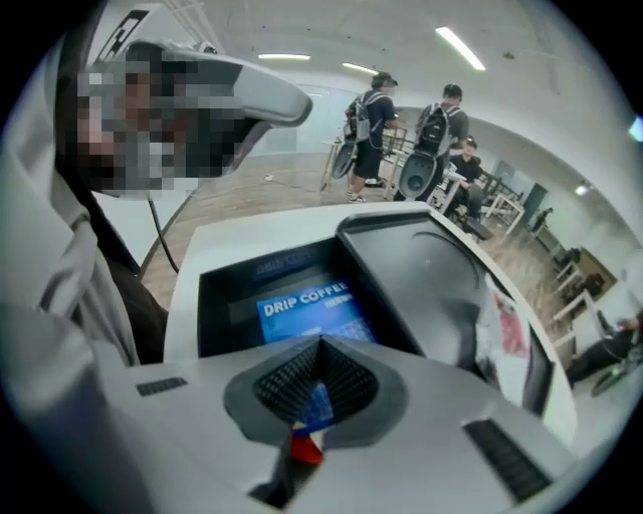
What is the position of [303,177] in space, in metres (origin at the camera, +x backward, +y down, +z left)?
(-2.667, -1.580, 0.367)

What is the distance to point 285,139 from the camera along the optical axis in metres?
3.944

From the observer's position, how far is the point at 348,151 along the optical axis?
1520 mm

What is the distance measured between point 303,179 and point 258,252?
2.812 m

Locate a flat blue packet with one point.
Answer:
(307,307)

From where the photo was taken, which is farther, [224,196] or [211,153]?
[224,196]

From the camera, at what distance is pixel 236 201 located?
6.149 ft

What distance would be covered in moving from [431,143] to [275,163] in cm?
352.2

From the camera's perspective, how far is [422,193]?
1.349 m

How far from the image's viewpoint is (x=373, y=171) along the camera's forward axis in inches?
63.02

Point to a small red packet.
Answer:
(304, 448)

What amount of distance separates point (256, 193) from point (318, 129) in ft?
12.409

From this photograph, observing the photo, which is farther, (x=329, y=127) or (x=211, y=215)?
(x=329, y=127)

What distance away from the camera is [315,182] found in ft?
8.247

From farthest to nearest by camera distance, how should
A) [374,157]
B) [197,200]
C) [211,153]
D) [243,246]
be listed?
[197,200] > [374,157] > [243,246] > [211,153]

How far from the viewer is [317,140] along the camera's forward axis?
4.178 m

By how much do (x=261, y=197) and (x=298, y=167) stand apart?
1740 mm

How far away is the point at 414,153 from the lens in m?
1.130

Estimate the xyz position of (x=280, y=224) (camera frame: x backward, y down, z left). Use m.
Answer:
(-0.255, -0.062, 0.074)
